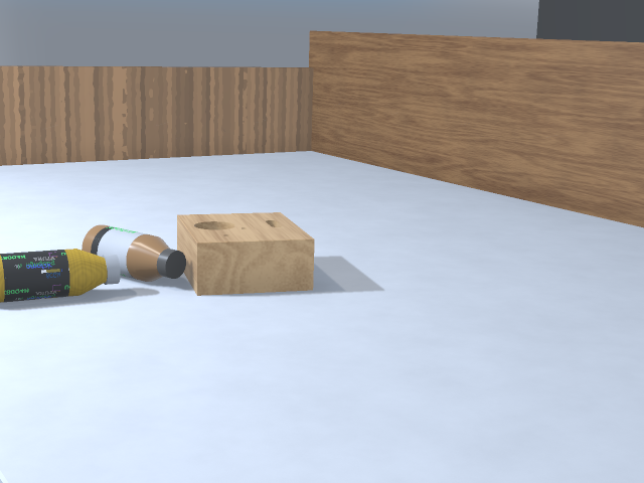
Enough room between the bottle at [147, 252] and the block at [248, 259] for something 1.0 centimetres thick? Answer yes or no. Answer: No
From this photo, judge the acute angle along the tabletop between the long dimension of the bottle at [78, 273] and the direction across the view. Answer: 26 degrees
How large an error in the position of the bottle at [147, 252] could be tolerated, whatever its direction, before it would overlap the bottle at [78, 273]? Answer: 1.9 centimetres
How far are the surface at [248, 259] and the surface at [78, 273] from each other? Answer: 16.8 centimetres
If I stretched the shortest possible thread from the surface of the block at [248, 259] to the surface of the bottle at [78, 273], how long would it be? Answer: 7.5 centimetres
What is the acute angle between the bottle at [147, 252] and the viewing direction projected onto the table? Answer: 53 degrees
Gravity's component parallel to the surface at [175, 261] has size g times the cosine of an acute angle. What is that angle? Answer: 0 degrees
